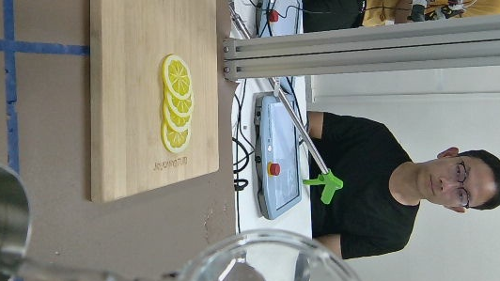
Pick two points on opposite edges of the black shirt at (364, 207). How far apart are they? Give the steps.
Physical size ≈ 46.5 cm
Edge pixels: (364, 118), (364, 256)
Apparent size = 256 - 118 = 138 px
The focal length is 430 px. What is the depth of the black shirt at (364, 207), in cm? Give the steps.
Depth = focal length * physical size / apparent size = 430 * 46.5 / 138 = 144.9 cm
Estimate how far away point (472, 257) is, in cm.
224.9
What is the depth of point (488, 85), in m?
2.189
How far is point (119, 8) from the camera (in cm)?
47.7
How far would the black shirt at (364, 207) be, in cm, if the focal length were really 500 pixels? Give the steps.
Depth = focal length * physical size / apparent size = 500 * 46.5 / 138 = 168.5 cm
